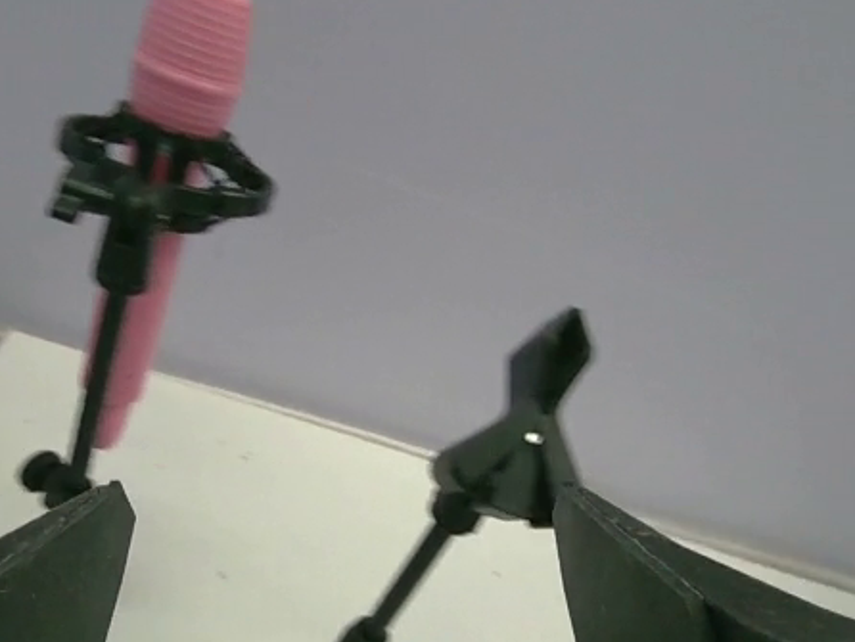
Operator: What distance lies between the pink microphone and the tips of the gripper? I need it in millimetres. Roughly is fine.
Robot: 224 mm
